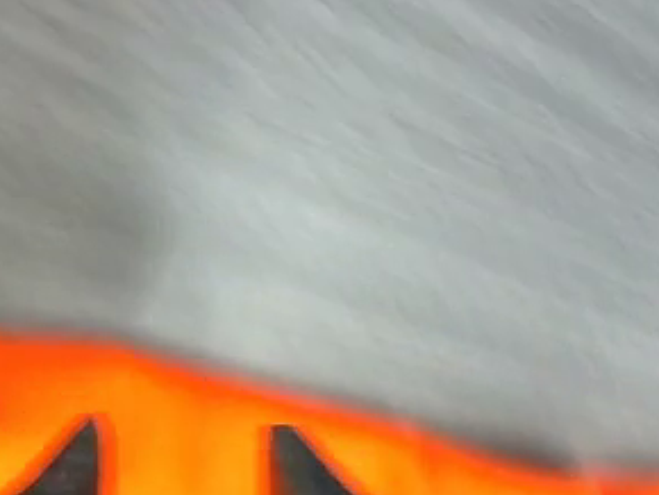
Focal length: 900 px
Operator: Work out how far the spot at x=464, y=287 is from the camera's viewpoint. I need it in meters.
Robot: It's about 0.204 meters away.
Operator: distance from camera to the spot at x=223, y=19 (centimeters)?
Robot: Roughly 16.3 centimeters from the viewpoint.
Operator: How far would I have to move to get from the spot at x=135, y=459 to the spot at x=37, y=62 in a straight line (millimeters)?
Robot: Just about 74 millimeters.
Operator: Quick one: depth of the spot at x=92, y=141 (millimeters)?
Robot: I'd say 160 millimeters.
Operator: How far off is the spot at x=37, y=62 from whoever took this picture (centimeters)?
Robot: Its depth is about 15.2 centimeters.
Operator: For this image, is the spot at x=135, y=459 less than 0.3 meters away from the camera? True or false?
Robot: True
